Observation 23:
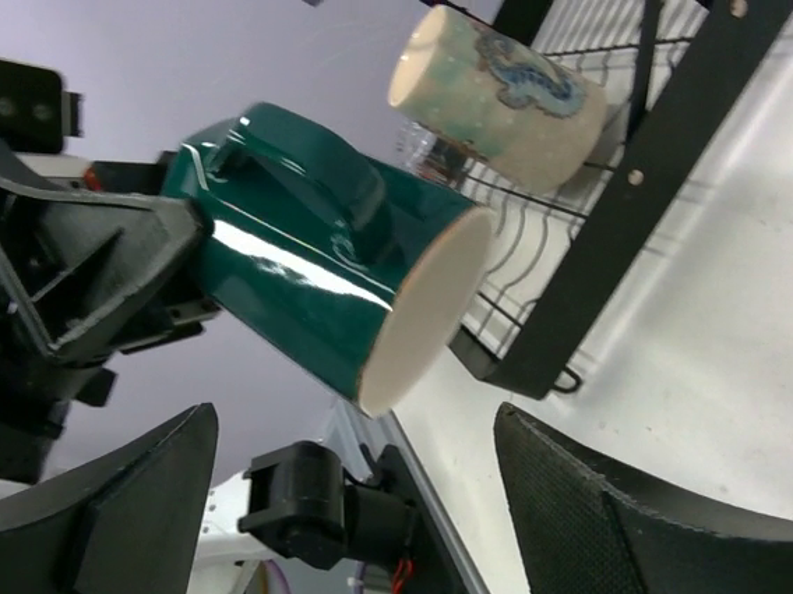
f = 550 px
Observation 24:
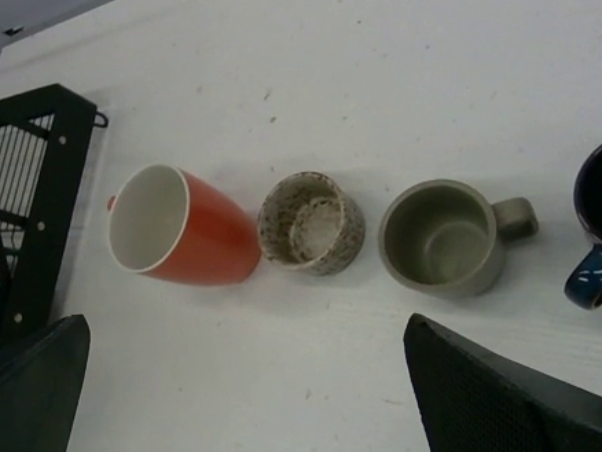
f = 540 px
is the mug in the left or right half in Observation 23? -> right
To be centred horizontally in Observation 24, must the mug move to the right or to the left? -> left
